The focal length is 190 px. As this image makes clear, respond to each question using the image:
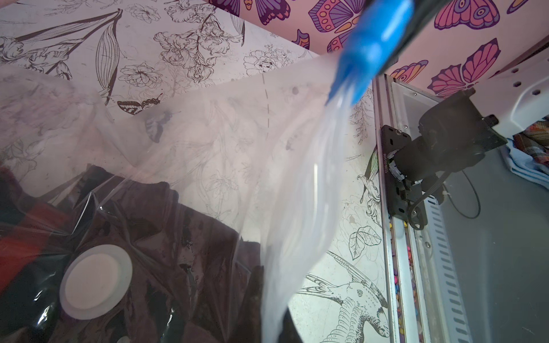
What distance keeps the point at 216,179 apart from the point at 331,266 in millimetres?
197

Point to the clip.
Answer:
(368, 50)

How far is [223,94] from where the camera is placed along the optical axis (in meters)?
0.36

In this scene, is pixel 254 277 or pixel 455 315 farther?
pixel 455 315

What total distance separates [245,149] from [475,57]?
1.990ft

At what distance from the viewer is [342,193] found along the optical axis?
12.80 inches

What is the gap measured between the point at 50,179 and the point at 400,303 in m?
0.47

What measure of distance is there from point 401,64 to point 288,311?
651mm

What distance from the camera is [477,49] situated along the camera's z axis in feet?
1.49

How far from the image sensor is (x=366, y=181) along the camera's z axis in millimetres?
351

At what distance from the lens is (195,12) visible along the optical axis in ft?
1.48

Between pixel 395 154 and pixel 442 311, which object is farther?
pixel 395 154

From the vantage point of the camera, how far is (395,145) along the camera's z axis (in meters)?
0.40

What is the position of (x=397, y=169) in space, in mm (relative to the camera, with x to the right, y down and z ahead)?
(246, 4, 360)

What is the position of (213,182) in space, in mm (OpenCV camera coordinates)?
(-77, 19, 274)

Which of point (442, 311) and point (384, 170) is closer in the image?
point (442, 311)

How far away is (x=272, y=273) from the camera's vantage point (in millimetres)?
85

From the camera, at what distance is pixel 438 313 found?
273mm
